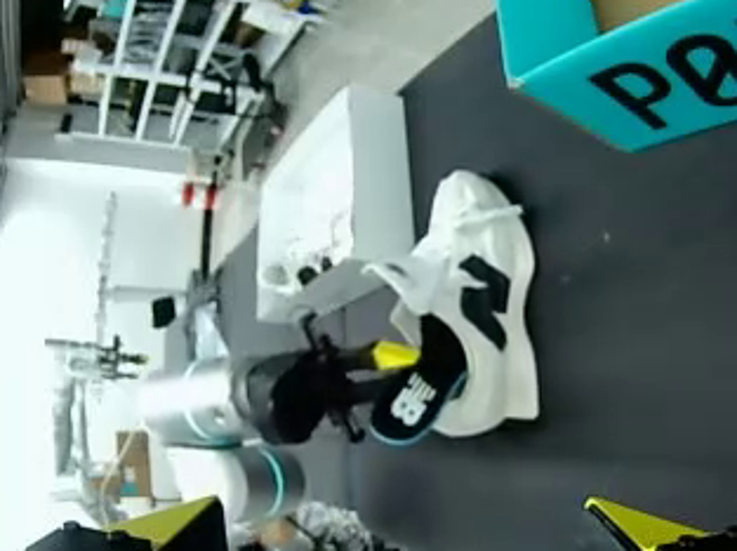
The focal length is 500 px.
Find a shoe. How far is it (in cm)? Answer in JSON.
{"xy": [467, 271], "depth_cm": 47.5}
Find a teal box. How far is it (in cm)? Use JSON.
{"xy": [719, 48], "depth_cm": 23.3}
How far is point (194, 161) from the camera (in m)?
4.579
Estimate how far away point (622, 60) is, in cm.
27.1
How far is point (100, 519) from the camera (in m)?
1.366
